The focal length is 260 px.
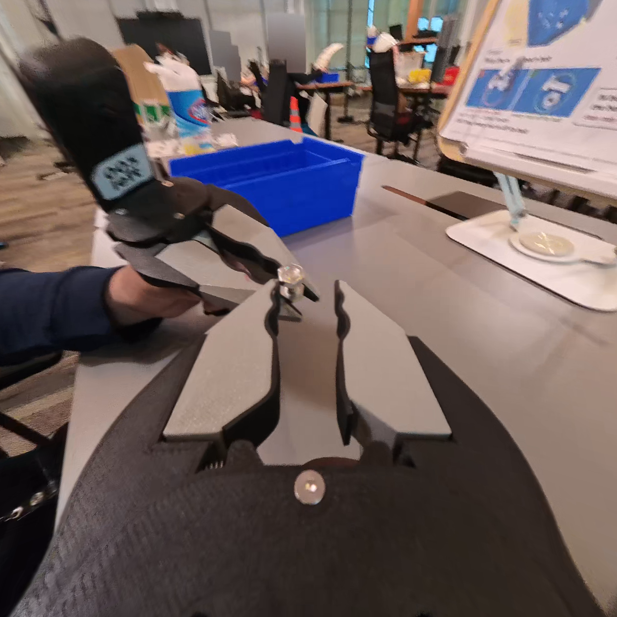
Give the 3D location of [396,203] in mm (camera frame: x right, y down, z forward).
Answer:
(179, -213, 525)

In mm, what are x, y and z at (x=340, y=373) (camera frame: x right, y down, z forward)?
(10, 20, 79)

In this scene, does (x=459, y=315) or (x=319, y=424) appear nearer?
(x=319, y=424)

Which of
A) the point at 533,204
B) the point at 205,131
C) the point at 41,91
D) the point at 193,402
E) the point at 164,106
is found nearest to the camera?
the point at 193,402

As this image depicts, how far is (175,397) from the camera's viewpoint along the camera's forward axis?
7.1 cm

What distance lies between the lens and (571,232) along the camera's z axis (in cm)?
39.9

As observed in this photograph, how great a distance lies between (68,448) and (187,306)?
0.142m

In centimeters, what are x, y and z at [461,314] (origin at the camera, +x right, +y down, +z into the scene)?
(17.2, 0.7, 29.2)

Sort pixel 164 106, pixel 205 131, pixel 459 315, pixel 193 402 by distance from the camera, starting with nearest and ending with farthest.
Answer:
pixel 193 402 → pixel 459 315 → pixel 205 131 → pixel 164 106

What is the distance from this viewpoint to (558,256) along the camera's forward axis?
1.143 feet

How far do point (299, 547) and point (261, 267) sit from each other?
0.531 ft

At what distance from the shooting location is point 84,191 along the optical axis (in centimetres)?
316.1

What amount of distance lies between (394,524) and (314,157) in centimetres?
61.1

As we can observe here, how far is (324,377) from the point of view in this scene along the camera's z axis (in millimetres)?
243

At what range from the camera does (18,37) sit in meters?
3.889

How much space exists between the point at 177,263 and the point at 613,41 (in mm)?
402

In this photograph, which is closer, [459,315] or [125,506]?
[125,506]

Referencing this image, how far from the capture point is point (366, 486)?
0.164 ft

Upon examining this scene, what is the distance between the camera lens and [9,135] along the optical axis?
15.930 feet

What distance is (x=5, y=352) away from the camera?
258 mm

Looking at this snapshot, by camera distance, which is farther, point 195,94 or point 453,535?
point 195,94

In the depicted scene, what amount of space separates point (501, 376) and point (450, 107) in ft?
1.155

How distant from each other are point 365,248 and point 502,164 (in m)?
0.184
